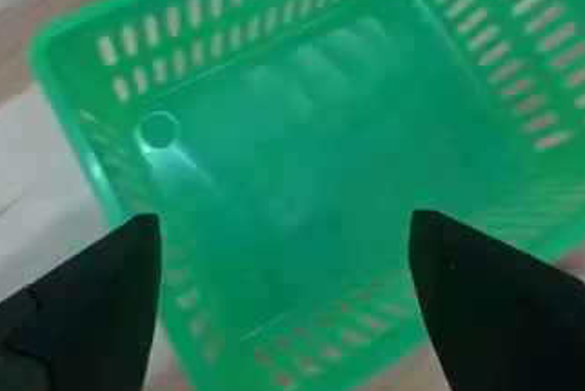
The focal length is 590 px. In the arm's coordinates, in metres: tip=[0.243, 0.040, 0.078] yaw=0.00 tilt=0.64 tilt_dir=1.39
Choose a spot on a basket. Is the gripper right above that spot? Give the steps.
Basket: at (380, 66)
Going straight down, the gripper lands at: (229, 269)
Gap right in the image ~ 0.055 m
Gap up in the image ~ 0.073 m
Image right, in the arm's axes = (cos(yaw), sin(yaw)) = (cos(0.00), sin(0.00)) = (1.000, 0.000)
Image up, in the arm's axes = (-sin(yaw), cos(yaw)) = (0.000, 1.000)
Move = gap right * image right + gap up * image up = 0.055 * (1.000, 0.000) + 0.073 * (0.000, 1.000) = (0.055, 0.073) m
New position = tip + move = (0.243, 0.040) + (0.055, 0.073) = (0.298, 0.113) m
Length of the move = sqrt(0.055**2 + 0.073**2) = 0.091 m
Lined up (within 0.02 m)? 0.091 >= 0.02, so no
